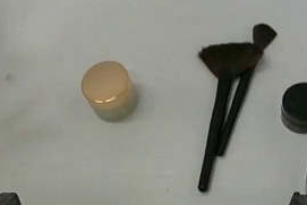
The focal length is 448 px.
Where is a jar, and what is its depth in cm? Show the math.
Location: (108, 86)
Edges: (94, 66), (127, 116)
Span in pixels = √((127 - 94)² + (116 - 66)²) = 60 px
Real span ≈ 6.8 cm
Distance = focal length × real span / span in pixels = 448 × 6.8 / 60 = 50.8 cm
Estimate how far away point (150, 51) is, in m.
0.560
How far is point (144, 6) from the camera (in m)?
0.596
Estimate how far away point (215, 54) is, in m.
0.530
